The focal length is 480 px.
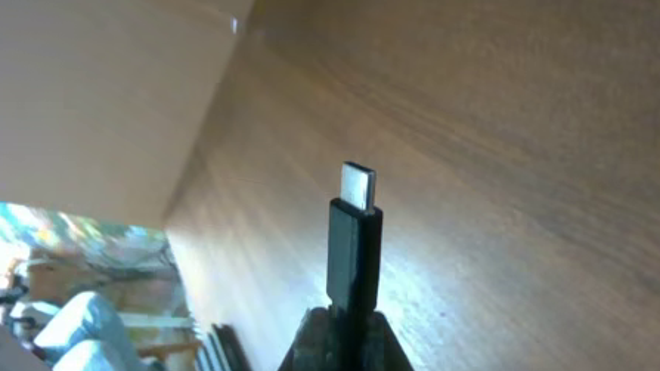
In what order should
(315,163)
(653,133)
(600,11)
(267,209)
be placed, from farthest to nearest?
(267,209) > (315,163) > (600,11) > (653,133)

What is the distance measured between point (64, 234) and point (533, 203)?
266.2cm

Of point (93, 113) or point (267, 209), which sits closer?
point (267, 209)

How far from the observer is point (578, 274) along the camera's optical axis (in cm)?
27.7

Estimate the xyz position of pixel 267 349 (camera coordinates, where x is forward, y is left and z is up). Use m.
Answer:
(0.524, 0.065, -0.174)

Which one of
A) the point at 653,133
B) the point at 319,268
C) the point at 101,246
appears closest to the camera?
the point at 653,133

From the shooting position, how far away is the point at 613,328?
256mm

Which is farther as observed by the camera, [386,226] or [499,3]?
[386,226]

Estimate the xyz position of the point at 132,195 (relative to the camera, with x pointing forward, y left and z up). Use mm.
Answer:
(863, 346, -17)

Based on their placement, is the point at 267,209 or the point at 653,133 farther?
the point at 267,209

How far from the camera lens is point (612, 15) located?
0.956ft

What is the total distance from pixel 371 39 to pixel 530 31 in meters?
0.20

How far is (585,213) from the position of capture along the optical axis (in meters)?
0.28

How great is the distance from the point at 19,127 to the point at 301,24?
1.498 feet

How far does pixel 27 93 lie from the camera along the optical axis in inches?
28.10

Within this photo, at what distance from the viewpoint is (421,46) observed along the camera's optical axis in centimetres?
43.2

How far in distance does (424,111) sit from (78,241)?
8.434ft

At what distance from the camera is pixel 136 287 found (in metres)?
2.69

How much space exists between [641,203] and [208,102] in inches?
27.66

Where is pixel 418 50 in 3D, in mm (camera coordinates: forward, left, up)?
(434, -83, 125)

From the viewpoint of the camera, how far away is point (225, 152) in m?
0.74

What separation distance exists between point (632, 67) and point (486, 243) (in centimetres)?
14.5

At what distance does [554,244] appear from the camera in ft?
0.96
